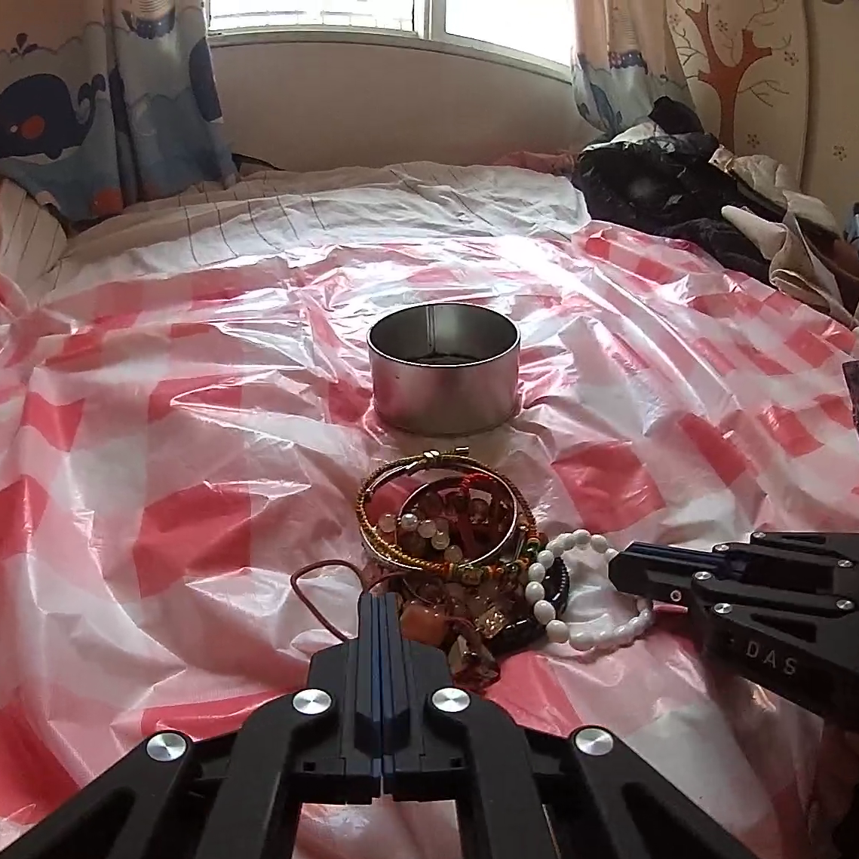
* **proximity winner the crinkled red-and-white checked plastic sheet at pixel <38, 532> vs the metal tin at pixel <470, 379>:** the crinkled red-and-white checked plastic sheet
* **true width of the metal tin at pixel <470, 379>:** 9cm
